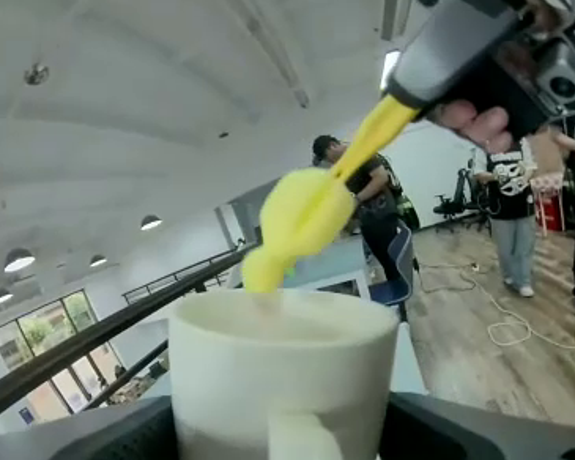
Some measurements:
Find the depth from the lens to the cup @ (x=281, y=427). approx. 5.3 cm
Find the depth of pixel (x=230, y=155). approx. 571.3 cm
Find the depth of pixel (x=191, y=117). approx. 432.0 cm
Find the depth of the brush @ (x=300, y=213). approx. 9.6 cm
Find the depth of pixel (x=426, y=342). approx. 141.6 cm
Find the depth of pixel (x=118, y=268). approx. 615.6 cm
